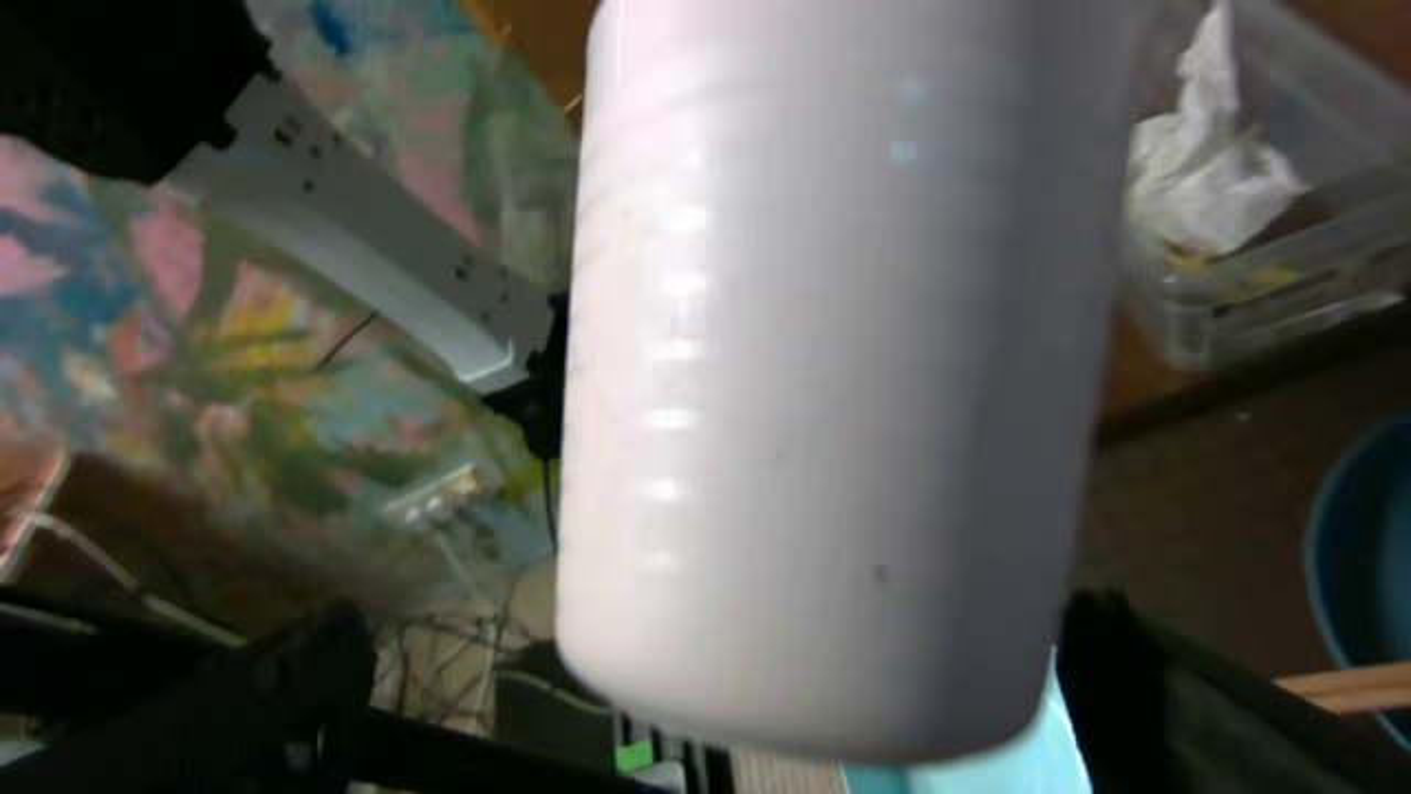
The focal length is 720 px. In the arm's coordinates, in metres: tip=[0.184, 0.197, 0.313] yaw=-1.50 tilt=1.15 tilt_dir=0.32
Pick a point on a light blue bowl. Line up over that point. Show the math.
Light blue bowl: pixel (1359, 521)
Spot straight below the gripper: (697, 656)
Gap right in the image ≈ 0.164 m
Gap up in the image ≈ 0.118 m
Image right, in the arm's axes = (cos(yaw), sin(yaw)) = (cos(-1.50), sin(-1.50)) = (0.071, -0.997)
Image up, in the arm's axes = (-sin(yaw), cos(yaw)) = (0.997, 0.071)
Move = gap right * image right + gap up * image up = 0.164 * (0.071, -0.997) + 0.118 * (0.997, 0.071) = (0.129, -0.155) m
New position = tip + move = (0.184, 0.197) + (0.129, -0.155) = (0.313, 0.042) m
Length of the move = sqrt(0.129^2 + (-0.155)^2) = 0.202 m
Already lined up (within 0.02 m)? 0.202 >= 0.02, so no
